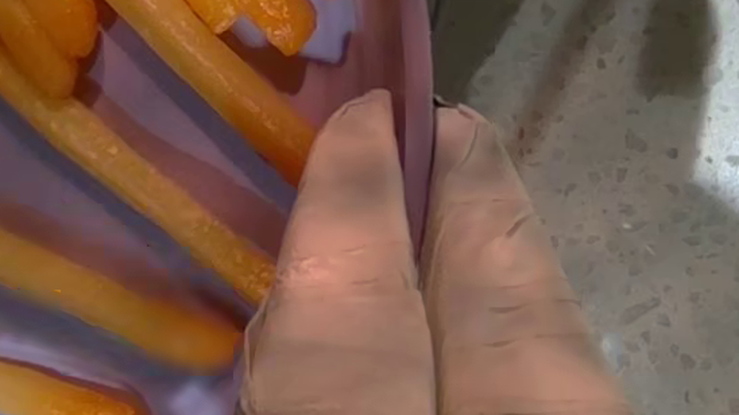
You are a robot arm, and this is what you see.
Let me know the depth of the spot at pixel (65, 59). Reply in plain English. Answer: The distance between the lens and the spot at pixel (65, 59) is 0.153 metres.
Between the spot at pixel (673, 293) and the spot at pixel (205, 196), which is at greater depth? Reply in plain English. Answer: Of the spot at pixel (673, 293) and the spot at pixel (205, 196), the one sitting further away is the spot at pixel (673, 293).
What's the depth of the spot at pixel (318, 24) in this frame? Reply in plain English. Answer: From where the picture was taken, the spot at pixel (318, 24) is about 0.141 metres away.
